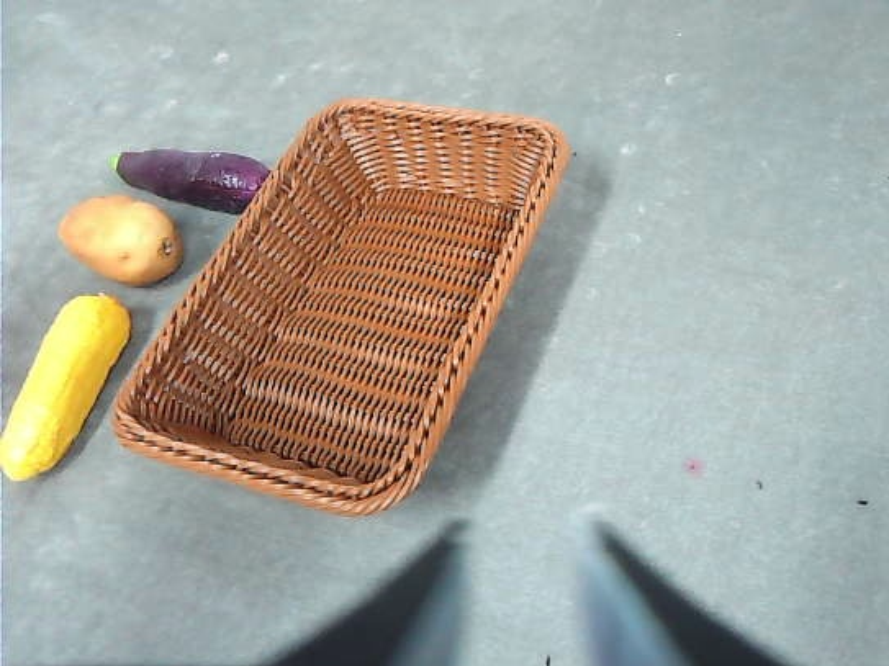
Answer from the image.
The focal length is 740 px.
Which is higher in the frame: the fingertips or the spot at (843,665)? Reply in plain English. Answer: The fingertips are higher in the frame.
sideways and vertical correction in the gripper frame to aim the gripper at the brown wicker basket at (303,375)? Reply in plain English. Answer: Shift 14.7 cm left and 8.8 cm down.
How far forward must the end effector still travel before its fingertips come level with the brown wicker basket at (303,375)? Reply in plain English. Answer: 32.5 cm forward.
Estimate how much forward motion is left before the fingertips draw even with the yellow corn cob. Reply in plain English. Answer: Approx. 34.0 cm.
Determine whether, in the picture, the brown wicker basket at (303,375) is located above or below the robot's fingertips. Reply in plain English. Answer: In the picture, the brown wicker basket at (303,375) is above the robot's fingertips.
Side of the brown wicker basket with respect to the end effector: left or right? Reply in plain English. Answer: left
